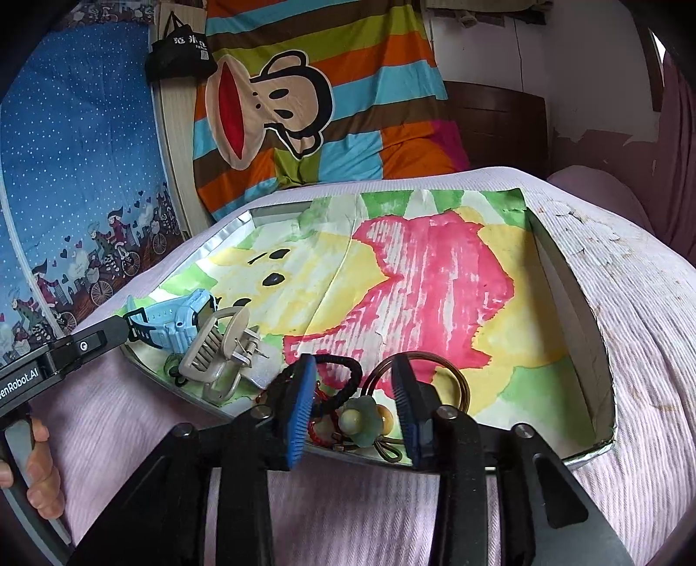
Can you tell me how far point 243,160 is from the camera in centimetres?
105.0

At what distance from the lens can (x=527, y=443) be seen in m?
0.055

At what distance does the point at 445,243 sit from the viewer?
23.3 cm

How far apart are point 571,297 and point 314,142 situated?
1.263 metres

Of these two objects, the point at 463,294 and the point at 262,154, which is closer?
the point at 463,294

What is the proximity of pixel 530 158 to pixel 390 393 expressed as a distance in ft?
5.336

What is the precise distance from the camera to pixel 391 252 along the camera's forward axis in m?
0.246

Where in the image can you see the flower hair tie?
(358, 420)

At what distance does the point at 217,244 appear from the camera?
0.295m

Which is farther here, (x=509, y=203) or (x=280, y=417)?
(x=509, y=203)

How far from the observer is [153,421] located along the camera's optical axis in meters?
0.134

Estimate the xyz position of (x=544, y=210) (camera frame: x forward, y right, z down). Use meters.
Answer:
(0.250, 0.237, -0.100)

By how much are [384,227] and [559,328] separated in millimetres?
190

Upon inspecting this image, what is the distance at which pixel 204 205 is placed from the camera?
1206mm

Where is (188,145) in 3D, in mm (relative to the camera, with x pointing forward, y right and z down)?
(1010, -808, -741)

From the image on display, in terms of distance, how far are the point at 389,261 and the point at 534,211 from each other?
19.9cm

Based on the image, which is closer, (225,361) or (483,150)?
(225,361)

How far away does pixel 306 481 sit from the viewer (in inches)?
4.15

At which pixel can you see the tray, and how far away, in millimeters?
[565,278], 146 millimeters
